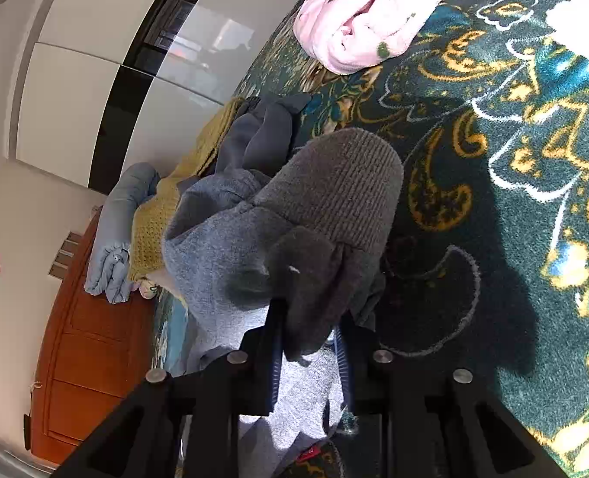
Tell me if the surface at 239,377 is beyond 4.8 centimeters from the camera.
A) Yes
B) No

A) Yes

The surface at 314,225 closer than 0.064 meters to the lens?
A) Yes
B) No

B) No

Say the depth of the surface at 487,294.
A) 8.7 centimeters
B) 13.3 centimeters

A) 8.7 centimeters

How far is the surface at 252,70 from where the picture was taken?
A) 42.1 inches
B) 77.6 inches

A) 42.1 inches

